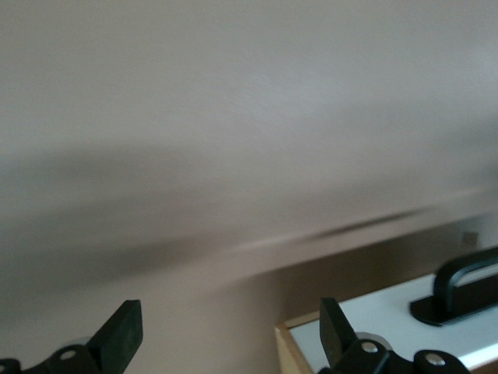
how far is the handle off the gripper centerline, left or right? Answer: Right 18.6 cm
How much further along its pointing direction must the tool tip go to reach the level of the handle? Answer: About 9.9 cm
